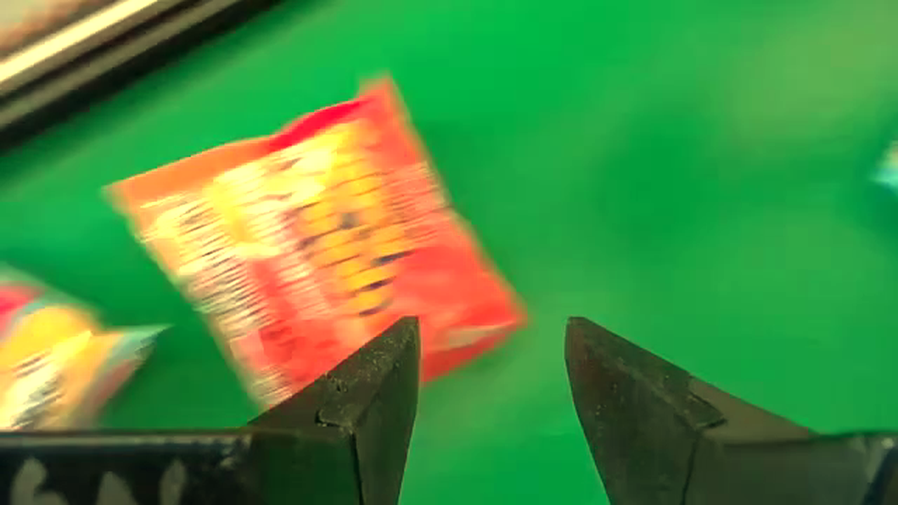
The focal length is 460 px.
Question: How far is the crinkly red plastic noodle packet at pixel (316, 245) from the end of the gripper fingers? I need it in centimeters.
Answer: 10.3

